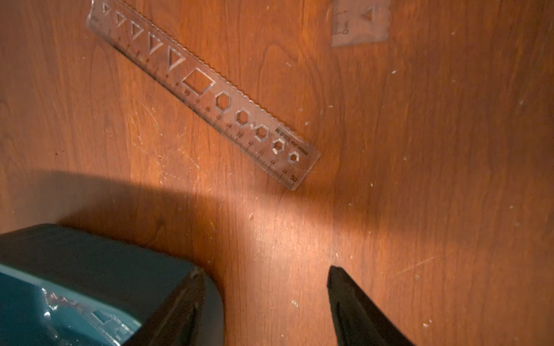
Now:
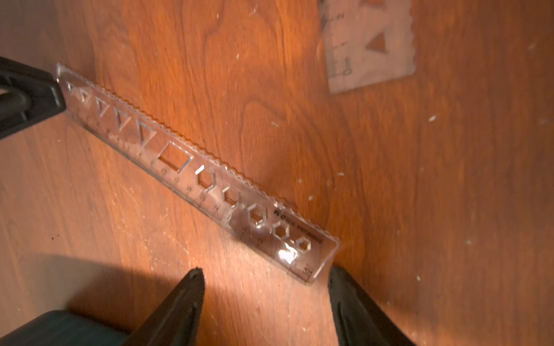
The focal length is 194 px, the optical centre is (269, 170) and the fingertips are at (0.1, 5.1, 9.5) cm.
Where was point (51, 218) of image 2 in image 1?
[58, 133]
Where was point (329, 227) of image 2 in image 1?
[316, 146]
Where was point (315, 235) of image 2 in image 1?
[303, 149]
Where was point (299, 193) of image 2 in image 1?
[298, 119]
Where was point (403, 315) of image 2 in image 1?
[358, 212]
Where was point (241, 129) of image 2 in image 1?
[262, 66]
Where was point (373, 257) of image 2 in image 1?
[344, 169]
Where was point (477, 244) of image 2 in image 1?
[409, 160]
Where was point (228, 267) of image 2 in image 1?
[232, 179]
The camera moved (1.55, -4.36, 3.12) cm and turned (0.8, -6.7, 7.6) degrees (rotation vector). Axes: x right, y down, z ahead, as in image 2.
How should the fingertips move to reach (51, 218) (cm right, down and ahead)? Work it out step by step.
In image 1: (58, 133)
Lens distortion: small, but non-square pixels can throw off triangulation
Depth ≈ 16.7 cm
Right of the camera ≈ -18.8 cm
Down from the camera ≈ 3.8 cm
Offset = (right, down, depth) - fingertips = (-18.8, 3.8, 16.7) - (0.1, 5.1, 9.5) = (-18.9, -1.3, 7.2) cm
Would closing now pinch that exact spot? no
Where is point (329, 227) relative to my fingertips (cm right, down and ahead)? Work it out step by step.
In image 1: (316, 146)
Lens distortion: small
Without the rotation = (316, 146) rotated by (-0.8, 6.7, -7.6) degrees = (337, 140)
Disparity in y = 140 - 227 = -87 px
Pixels from centre = 140 - 170 = -30 px
Depth = (focal length * move down - pixels from centre * move ahead) / disparity = (194 * (-4.36) - (-30) * 3.12) / (-87) = (-845.84 - (-93.6)) / (-87) = -752.24 / (-87) = 8.6 cm
Right of the camera = (x - centre x) * depth / focal length = (329 - 269) * 8.6 / 194 = 2.7 cm
Down from the camera = (y - centre y) * depth / focal length = (227 - 170) * 8.6 / 194 = 2.5 cm
Offset = (right, down, depth) - fingertips = (2.7, 2.5, 8.6) - (0.1, 5.1, 9.5) = (2.6, -2.6, -0.9) cm
Would closing now pinch that exact spot? no
